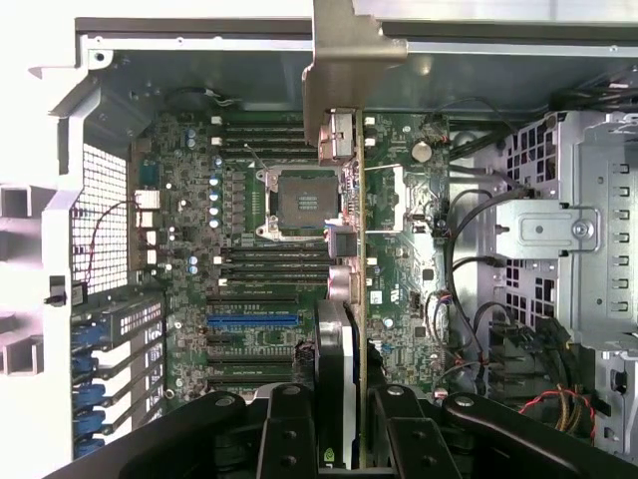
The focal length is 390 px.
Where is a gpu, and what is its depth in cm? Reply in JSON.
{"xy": [337, 338], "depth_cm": 12.5}
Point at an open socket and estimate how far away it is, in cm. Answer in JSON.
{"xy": [303, 198], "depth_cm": 38.8}
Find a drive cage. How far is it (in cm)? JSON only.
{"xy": [558, 229], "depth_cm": 31.7}
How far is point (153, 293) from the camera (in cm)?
37.1
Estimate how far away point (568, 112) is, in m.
0.32
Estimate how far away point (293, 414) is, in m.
0.09
